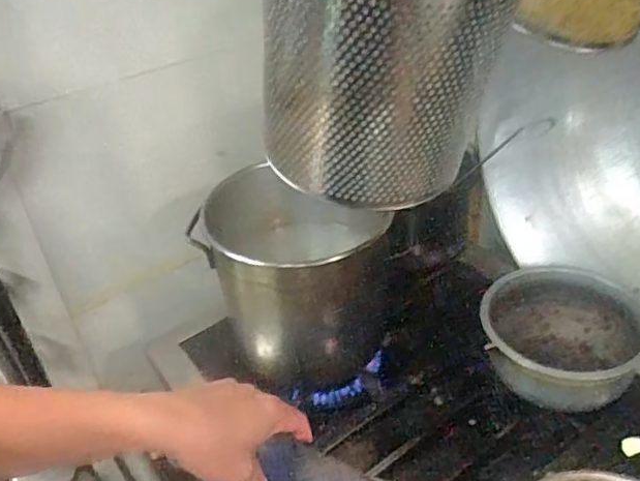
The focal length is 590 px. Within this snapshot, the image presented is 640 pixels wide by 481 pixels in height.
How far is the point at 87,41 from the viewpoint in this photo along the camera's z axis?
1.264m

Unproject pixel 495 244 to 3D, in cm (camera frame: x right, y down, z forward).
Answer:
(34.2, 0.8, 114.6)

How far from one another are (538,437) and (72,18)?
1.179m

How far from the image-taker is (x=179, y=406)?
450 millimetres

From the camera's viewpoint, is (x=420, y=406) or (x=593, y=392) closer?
(x=593, y=392)

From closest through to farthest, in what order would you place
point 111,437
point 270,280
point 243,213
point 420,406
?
point 111,437 < point 270,280 < point 420,406 < point 243,213

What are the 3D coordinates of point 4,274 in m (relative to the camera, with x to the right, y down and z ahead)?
(-0.562, 0.061, 1.049)

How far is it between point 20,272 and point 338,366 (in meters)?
0.599

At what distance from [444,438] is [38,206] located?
31.40 inches

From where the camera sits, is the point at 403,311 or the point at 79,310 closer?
the point at 403,311

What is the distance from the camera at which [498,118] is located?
3.109 feet

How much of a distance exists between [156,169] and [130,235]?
14.3cm

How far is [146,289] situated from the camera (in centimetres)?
120.8

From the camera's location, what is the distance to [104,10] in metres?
1.203

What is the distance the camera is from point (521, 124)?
3.108 ft

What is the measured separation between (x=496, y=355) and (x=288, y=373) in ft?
1.045

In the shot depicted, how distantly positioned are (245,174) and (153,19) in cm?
49.6

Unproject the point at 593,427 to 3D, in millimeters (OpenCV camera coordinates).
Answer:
(381, 260, 816)

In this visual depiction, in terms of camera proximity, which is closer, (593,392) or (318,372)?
(593,392)

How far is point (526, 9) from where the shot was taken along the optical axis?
466 mm

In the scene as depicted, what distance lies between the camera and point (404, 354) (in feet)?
3.052

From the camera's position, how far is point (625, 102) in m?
0.921

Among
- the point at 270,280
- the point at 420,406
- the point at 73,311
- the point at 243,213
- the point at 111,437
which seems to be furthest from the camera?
the point at 73,311
